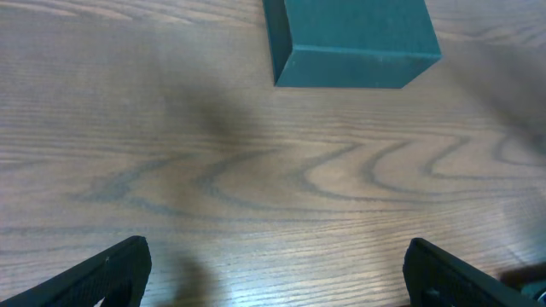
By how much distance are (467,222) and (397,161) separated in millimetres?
128

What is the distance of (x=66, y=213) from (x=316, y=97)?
0.312m

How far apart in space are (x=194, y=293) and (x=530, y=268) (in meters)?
0.447

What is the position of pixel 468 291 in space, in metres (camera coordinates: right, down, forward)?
(0.045, 0.032, 0.064)

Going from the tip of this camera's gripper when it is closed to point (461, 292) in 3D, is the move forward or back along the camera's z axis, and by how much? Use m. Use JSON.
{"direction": "back", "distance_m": 0.029}

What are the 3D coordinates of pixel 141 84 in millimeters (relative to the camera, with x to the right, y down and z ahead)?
(-157, -81, 323)

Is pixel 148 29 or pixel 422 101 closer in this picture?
pixel 148 29

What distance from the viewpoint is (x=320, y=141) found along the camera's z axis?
35.9cm

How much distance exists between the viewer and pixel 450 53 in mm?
471

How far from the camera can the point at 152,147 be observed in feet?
1.001

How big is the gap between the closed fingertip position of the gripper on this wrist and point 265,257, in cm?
22.0

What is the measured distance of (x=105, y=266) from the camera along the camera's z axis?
74 millimetres

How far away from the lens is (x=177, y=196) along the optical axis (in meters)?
0.297

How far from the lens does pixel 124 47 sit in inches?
13.04

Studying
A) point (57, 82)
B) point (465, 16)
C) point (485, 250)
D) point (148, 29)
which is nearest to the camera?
point (57, 82)

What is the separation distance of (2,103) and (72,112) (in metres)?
0.063

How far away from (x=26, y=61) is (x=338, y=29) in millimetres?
346

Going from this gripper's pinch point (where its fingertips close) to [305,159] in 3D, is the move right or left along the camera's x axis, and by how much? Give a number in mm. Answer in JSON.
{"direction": "right", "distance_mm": 40}

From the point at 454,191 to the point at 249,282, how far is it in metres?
0.308

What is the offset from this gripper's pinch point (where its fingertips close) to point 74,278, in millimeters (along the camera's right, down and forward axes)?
(-47, -4, -30)

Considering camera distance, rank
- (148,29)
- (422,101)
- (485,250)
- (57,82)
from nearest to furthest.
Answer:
1. (57,82)
2. (148,29)
3. (485,250)
4. (422,101)

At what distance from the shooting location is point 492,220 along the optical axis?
1.277 feet

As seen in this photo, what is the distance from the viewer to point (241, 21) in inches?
15.12

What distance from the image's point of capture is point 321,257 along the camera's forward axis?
315 millimetres

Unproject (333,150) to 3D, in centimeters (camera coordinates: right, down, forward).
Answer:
(7.7, -0.5, 36.0)

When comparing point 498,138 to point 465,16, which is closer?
point 498,138

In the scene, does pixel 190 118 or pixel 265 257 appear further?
pixel 190 118
